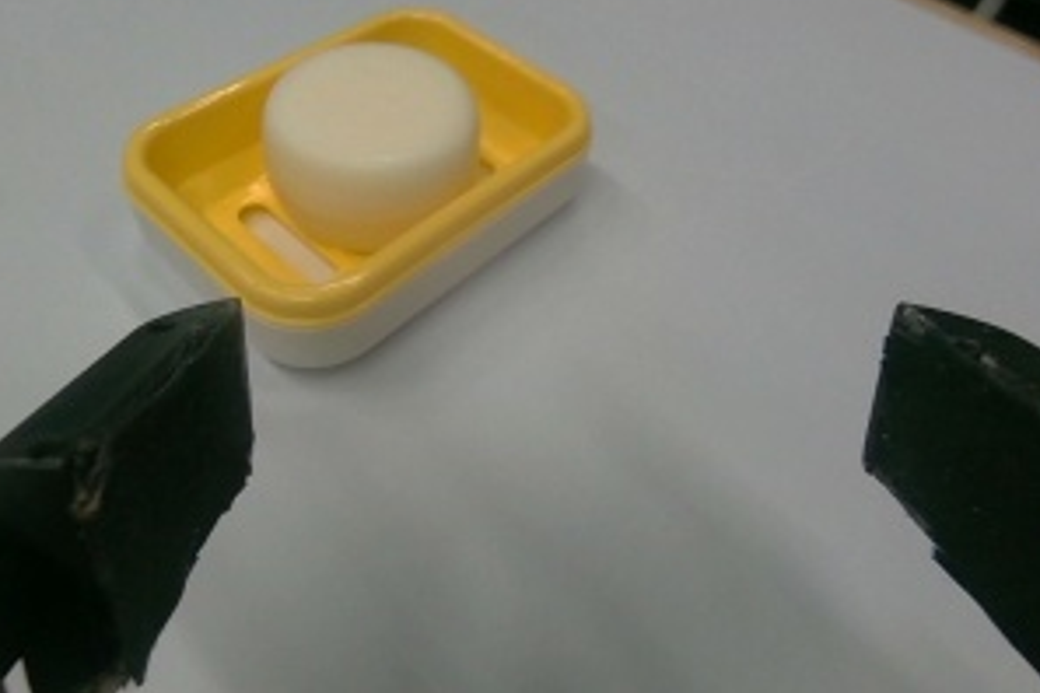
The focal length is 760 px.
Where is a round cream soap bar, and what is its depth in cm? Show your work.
Location: (372, 113)
Edge pixels: (281, 194), (458, 74)
Apparent span = sqrt((458 - 281)^2 + (194 - 74)^2) = 214 px
Physical span ≈ 6.5 cm
Depth = focal length * physical span / apparent span = 760 * 6.5 / 214 = 23.1 cm
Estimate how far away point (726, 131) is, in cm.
30.8
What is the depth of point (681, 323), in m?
0.24
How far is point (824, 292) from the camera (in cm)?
25.7
